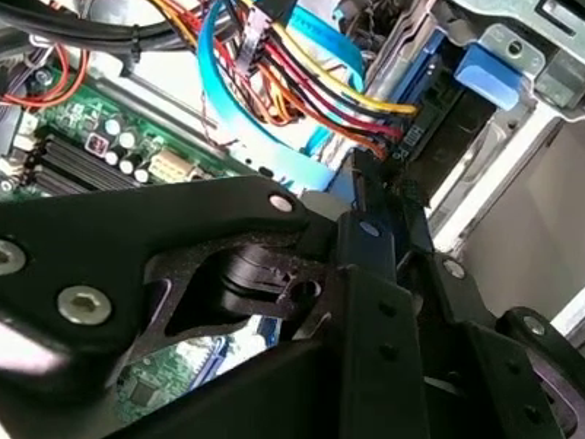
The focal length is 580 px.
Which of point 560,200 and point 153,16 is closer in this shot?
point 560,200

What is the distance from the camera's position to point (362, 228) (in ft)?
0.39

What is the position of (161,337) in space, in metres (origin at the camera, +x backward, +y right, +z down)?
(-0.104, -0.023, 0.021)

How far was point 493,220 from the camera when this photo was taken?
0.30m

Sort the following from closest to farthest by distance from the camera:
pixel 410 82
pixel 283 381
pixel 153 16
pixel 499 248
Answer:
pixel 283 381 < pixel 410 82 < pixel 499 248 < pixel 153 16

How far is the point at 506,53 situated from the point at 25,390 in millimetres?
126

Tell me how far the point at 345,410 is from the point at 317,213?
57 millimetres

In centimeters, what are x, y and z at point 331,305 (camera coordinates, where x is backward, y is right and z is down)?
(-9.6, 0.7, 1.4)

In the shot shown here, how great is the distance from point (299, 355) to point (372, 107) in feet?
0.28

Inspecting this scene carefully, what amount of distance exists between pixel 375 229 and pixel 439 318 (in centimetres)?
2.3

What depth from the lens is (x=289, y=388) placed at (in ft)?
0.26

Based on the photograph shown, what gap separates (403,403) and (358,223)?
0.05 metres

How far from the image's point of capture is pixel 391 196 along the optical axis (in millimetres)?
142

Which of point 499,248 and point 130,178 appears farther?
point 130,178

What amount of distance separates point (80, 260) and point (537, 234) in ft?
0.70

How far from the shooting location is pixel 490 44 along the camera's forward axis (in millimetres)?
141

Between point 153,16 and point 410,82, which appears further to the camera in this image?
point 153,16

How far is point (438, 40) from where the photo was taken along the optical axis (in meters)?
0.15

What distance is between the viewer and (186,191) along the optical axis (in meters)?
0.10

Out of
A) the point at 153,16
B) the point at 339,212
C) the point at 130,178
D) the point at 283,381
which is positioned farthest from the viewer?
the point at 130,178

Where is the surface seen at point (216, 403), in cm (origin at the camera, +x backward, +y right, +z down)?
(-7.3, -0.9, 2.3)

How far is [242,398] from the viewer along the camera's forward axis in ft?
0.25

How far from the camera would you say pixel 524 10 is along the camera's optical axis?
0.415 ft
